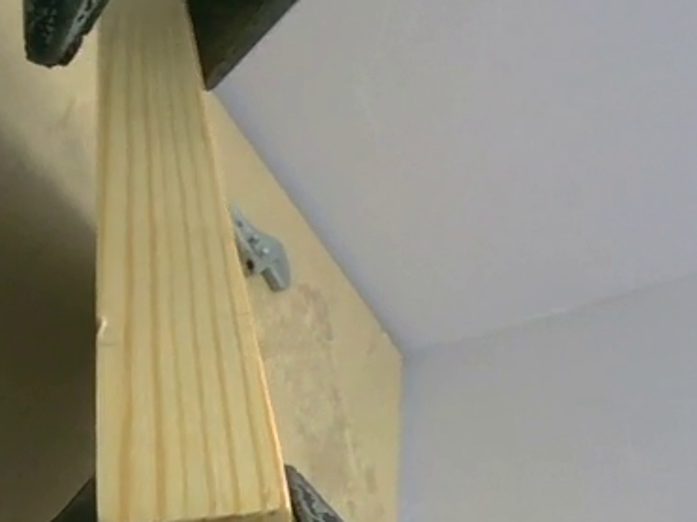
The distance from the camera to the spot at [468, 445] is 90 centimeters.
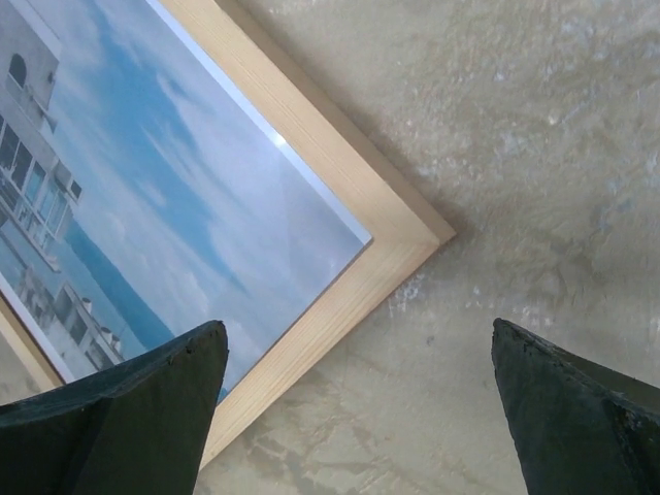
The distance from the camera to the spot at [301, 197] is 22 centimeters.
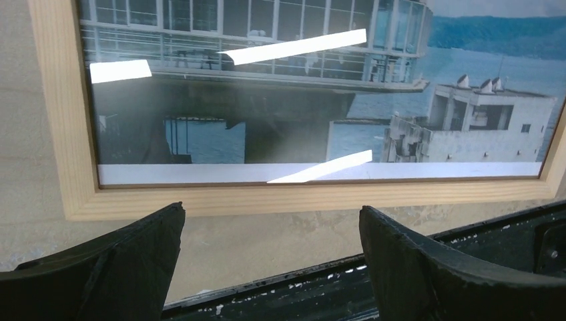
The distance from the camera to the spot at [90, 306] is 7 centimeters.
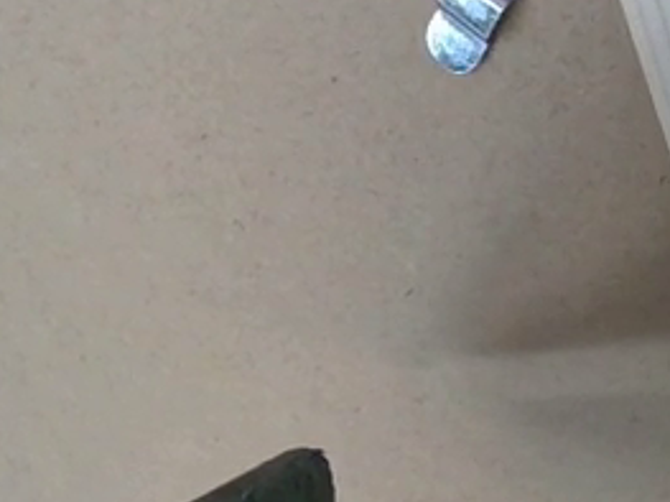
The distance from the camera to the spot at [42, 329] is 24 centimeters.
